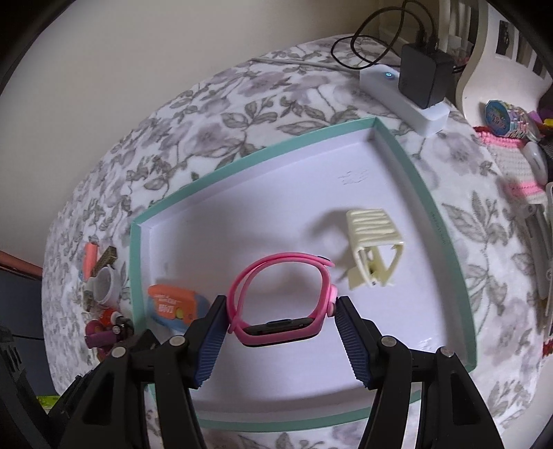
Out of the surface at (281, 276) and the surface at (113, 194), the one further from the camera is the surface at (113, 194).
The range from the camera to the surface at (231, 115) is 0.25 m.
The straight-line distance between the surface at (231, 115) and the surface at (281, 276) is 0.23 m.
